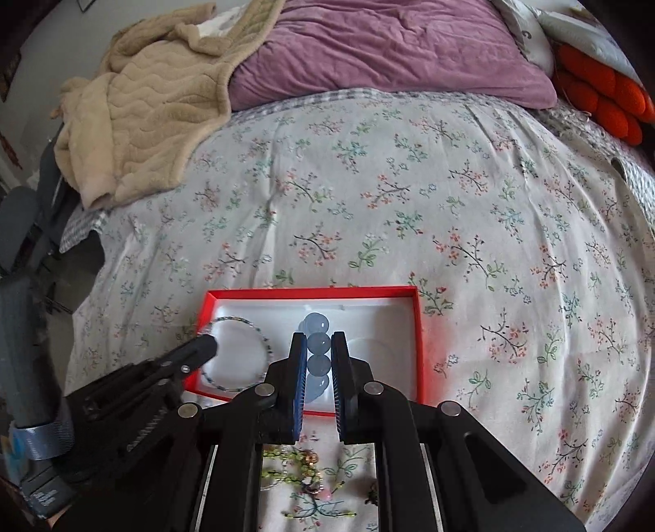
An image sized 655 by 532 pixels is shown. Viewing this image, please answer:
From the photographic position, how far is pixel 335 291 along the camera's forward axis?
192 millimetres

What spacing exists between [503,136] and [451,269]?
0.825 feet

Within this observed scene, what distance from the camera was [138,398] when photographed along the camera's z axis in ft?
0.318

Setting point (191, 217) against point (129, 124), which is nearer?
point (191, 217)

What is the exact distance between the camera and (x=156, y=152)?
0.457 meters

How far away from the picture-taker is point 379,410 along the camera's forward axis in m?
0.068

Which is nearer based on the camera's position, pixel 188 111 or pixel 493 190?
pixel 493 190

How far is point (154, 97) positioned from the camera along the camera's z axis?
1.406 feet

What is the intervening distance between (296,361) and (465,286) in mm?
189

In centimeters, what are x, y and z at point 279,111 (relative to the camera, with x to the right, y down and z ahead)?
(-7.7, -31.6, 40.2)

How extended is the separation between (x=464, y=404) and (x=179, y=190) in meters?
0.508

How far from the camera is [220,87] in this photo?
1.316 feet

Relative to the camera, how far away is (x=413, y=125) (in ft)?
0.985

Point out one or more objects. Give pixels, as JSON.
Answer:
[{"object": "blue bead bracelet", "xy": [317, 323]}]

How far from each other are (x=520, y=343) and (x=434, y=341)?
0.088m

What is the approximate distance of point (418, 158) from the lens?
0.940 ft

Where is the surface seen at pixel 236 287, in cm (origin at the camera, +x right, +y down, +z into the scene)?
(-9.5, 1.2, 27.3)

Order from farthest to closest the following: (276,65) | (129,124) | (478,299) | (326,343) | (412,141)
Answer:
(129,124), (276,65), (412,141), (478,299), (326,343)
